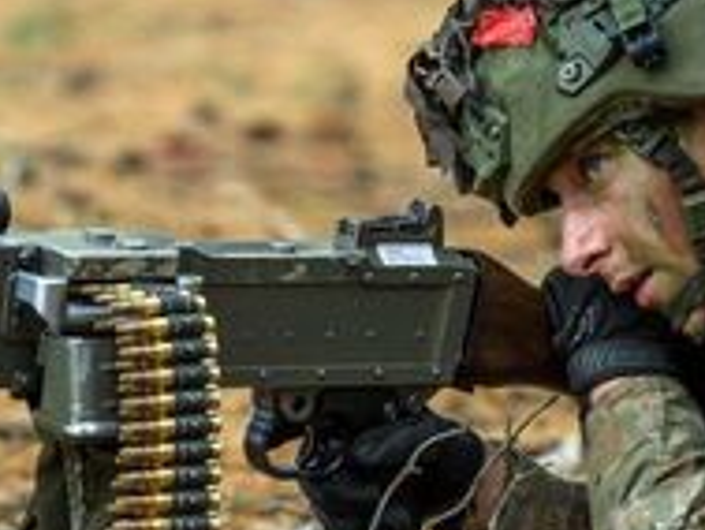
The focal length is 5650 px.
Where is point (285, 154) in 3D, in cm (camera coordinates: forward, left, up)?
(2046, 24, 40)

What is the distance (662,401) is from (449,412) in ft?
17.3

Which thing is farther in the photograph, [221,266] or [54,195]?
[54,195]

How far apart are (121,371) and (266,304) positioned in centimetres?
64

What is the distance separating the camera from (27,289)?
30.0ft

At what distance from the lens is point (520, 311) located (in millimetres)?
10244

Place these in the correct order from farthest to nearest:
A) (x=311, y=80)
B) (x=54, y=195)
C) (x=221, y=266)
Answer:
1. (x=311, y=80)
2. (x=54, y=195)
3. (x=221, y=266)

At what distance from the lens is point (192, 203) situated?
18.3 m

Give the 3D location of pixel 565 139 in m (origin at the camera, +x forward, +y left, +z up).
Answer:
(9.71, -0.36, 0.21)

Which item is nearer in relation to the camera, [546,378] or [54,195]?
[546,378]

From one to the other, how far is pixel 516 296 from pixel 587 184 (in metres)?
0.33

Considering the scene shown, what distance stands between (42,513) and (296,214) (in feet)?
27.2

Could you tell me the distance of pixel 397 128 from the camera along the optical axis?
2179 cm

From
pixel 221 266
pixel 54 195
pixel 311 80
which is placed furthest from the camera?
pixel 311 80

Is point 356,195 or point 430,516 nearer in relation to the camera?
point 430,516

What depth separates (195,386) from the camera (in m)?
9.21

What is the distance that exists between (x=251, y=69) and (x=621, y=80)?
13.8 metres

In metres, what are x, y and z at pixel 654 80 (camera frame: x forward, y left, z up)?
(9.53, -0.51, 0.31)

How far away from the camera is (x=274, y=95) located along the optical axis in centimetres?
2244

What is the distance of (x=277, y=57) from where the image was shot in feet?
78.2

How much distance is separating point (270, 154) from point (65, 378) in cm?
1132

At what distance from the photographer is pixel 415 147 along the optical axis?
2116cm

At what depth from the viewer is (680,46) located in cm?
952
